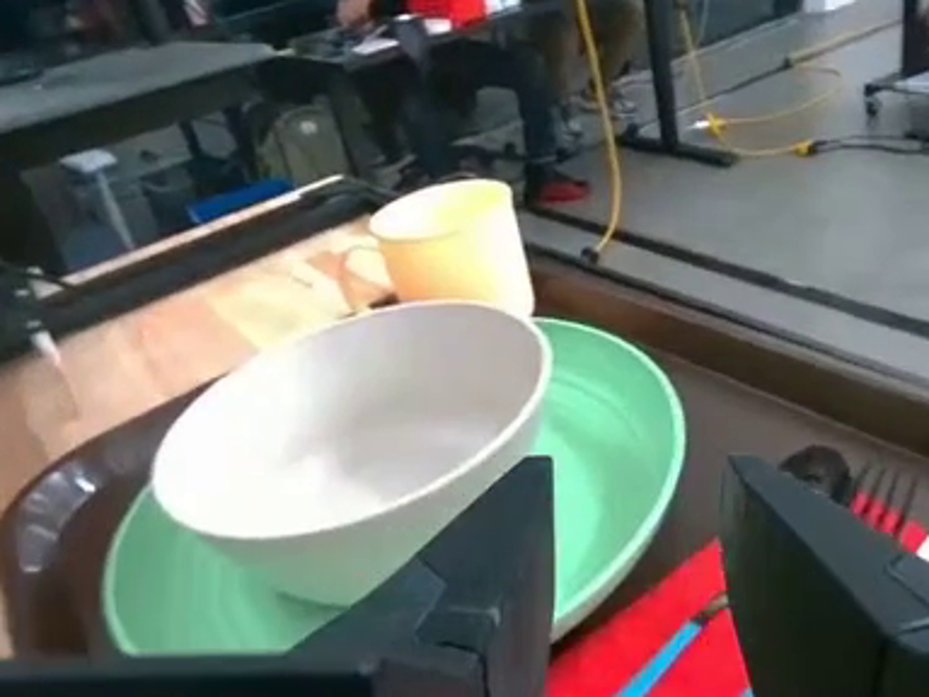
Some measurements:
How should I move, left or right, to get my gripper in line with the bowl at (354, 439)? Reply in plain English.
It's left for the bowl at (354, 439).
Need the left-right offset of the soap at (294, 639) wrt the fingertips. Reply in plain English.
I can't find the soap in this picture.
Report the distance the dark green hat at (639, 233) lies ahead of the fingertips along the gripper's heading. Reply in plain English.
I can't spot any dark green hat.
